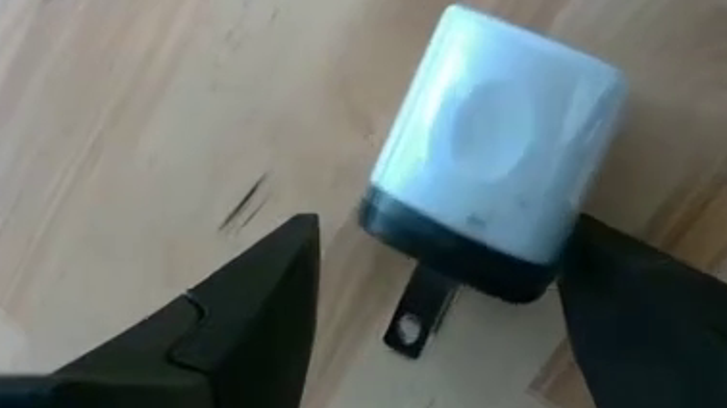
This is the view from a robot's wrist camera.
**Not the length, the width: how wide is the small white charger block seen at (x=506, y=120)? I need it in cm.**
2.8 cm

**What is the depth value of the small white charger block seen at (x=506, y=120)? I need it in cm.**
8.4 cm

